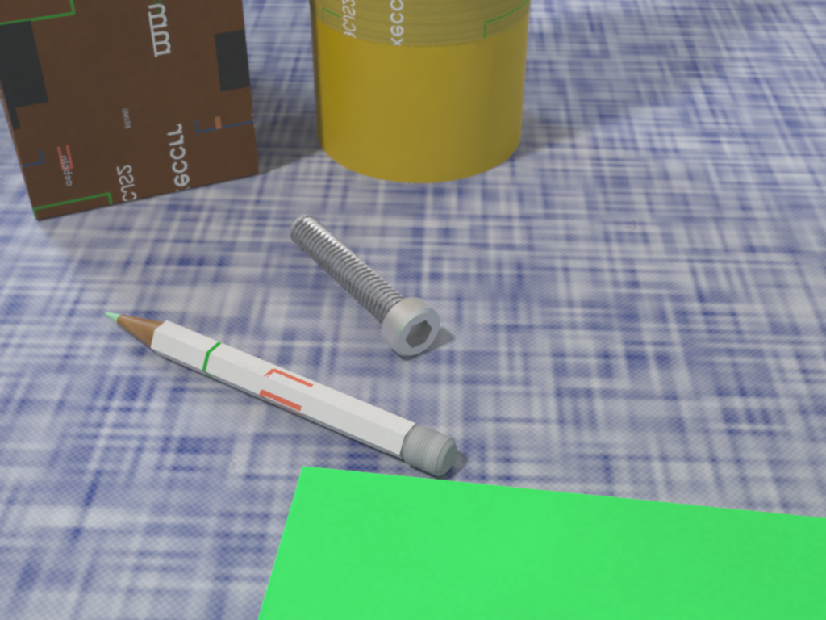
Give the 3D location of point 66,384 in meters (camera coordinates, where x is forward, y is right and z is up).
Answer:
(0.234, -0.074, -0.016)

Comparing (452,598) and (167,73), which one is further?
(167,73)

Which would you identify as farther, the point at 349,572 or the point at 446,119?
the point at 446,119

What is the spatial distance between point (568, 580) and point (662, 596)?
10mm

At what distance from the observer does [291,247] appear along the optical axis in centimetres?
27.4

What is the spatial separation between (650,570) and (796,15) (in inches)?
12.59

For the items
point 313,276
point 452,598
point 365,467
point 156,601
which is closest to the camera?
point 452,598

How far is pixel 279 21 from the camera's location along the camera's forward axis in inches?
15.13

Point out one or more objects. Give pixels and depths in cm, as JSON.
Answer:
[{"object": "bolt", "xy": [369, 290], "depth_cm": 24.6}]

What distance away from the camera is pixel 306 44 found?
0.369 m

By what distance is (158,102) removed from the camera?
27.7cm

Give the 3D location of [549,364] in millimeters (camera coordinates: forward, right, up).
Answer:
(239, 30, -12)

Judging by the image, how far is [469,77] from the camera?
0.927 ft

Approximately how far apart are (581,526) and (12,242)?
0.197 metres

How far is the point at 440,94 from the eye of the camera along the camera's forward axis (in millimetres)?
283

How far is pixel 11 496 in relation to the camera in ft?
0.684

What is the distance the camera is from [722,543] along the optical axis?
123 millimetres

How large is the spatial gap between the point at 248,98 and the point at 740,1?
0.678ft
